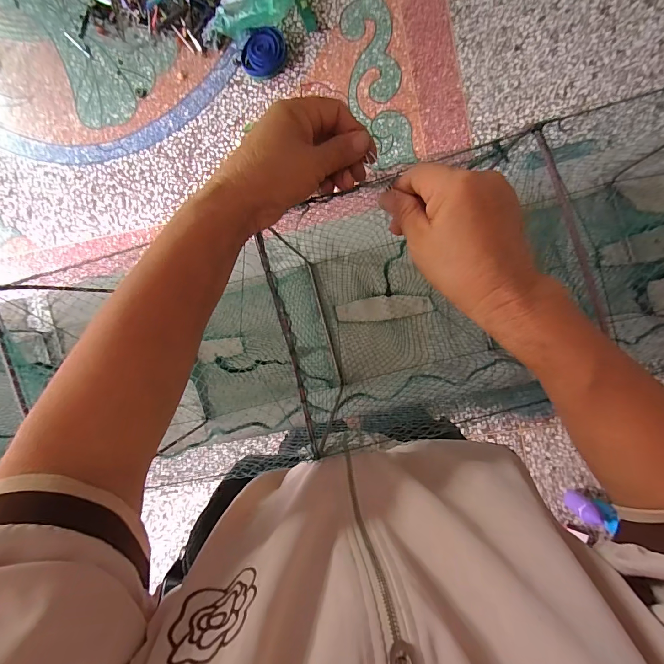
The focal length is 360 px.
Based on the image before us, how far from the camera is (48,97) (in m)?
1.295

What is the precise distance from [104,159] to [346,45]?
36.85 inches

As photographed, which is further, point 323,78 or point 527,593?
point 323,78

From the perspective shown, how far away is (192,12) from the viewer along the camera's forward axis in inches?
47.06

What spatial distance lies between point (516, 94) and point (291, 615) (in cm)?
142.5

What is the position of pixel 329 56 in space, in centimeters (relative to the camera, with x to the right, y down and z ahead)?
(-1.0, -92.4, 119.0)

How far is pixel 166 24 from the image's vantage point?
4.021ft

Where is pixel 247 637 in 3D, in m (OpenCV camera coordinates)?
(-0.038, 0.137, 0.160)

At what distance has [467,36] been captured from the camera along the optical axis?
44.55 inches

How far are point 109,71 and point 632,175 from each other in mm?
1601

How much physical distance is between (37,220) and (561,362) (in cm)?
168.0

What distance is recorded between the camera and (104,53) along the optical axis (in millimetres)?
1262

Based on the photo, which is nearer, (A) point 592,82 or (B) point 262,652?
(B) point 262,652

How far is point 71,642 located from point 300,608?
0.326 feet

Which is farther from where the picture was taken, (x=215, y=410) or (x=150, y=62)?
(x=150, y=62)

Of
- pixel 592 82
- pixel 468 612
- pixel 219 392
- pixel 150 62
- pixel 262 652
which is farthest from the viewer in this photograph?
pixel 150 62

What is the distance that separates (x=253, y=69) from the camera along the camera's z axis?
1.186 meters

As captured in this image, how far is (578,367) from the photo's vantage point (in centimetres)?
19.8

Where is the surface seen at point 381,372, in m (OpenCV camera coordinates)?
(0.074, 0.060, 0.535)

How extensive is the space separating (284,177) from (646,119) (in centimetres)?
142.0

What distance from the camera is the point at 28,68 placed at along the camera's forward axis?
4.236 ft

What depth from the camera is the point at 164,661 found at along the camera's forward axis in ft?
0.519

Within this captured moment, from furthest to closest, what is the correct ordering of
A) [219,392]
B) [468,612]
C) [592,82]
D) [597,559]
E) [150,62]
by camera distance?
[150,62], [592,82], [219,392], [597,559], [468,612]
